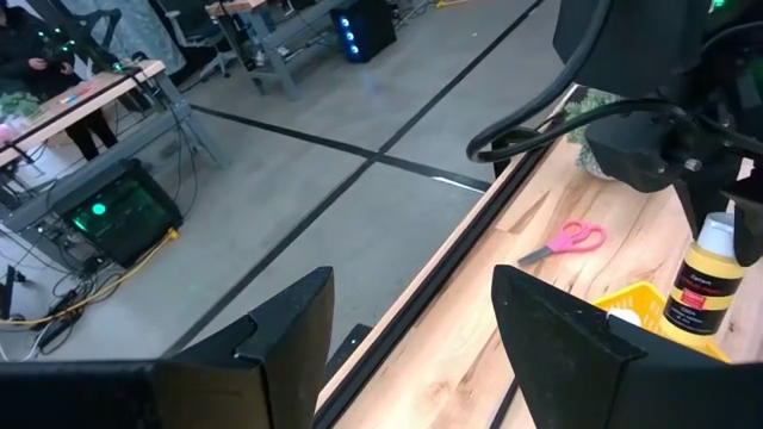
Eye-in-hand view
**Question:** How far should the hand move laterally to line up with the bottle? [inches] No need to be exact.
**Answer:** Right by 8 inches.

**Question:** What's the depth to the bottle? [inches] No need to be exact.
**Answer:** 10 inches.

